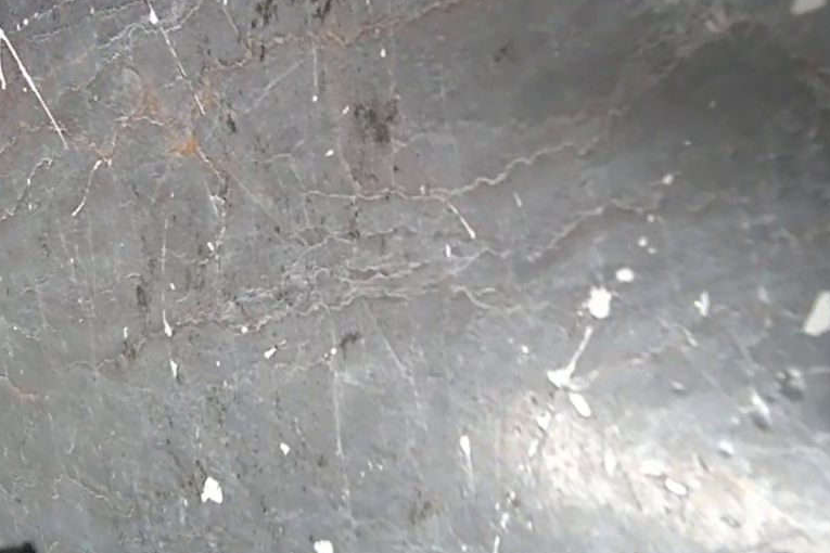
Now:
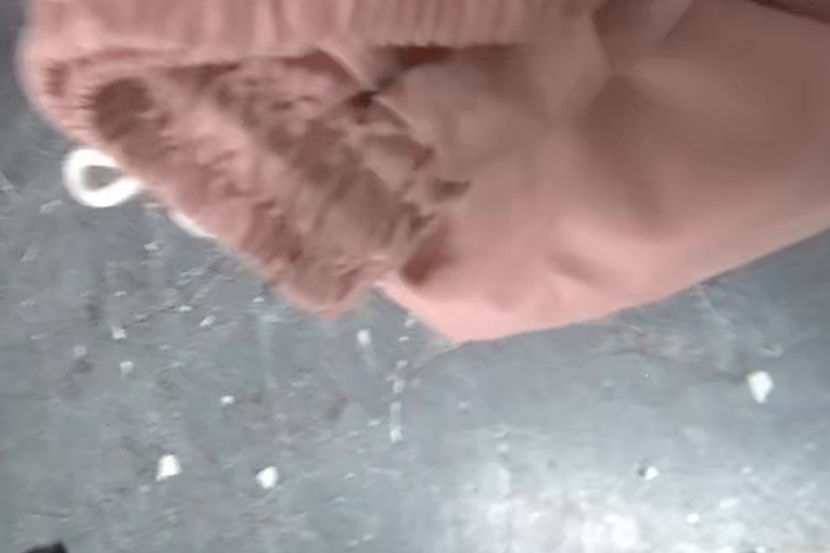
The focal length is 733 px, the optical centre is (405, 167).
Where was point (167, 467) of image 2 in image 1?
[211, 491]
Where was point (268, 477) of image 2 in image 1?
[325, 551]
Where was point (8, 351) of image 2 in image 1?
[52, 304]
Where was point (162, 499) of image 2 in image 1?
[202, 521]
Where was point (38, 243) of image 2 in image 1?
[88, 201]
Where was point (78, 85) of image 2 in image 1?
moved
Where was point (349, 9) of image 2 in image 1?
moved
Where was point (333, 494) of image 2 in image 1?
out of view
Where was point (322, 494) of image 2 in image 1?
out of view
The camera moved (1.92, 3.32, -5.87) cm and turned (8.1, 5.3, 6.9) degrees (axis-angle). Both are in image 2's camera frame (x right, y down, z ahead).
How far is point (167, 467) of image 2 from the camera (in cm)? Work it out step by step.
Match in image 1: (211, 491)
Lens distortion: small, but non-square pixels can throw off triangulation
Depth by eye ≈ 27.1 cm
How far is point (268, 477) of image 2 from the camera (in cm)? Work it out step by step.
Match in image 1: (325, 551)
Lens distortion: small, but non-square pixels can throw off triangulation
Depth by eye ≈ 24.2 cm
